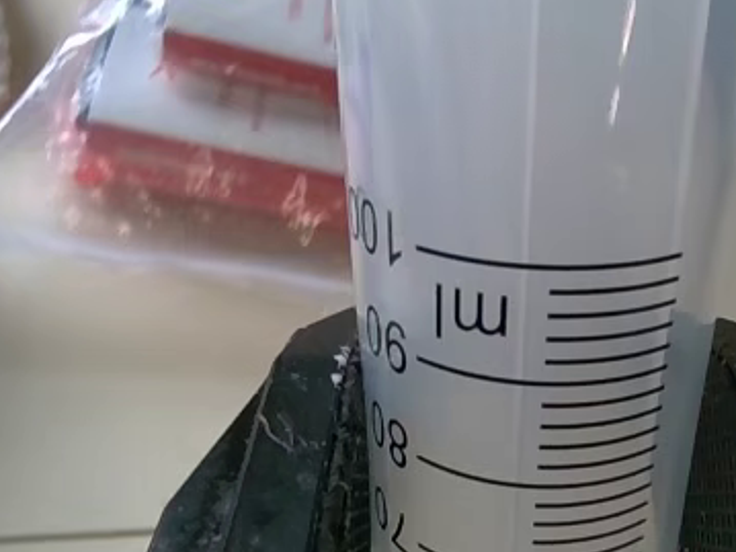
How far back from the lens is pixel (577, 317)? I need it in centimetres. 6.5 cm
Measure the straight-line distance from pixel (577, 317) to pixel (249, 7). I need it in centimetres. 23.3 cm
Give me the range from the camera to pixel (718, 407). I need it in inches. 2.8 in
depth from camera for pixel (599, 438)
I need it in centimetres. 7.0 cm
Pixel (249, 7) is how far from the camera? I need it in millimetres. 272 mm
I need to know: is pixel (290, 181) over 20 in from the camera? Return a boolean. false
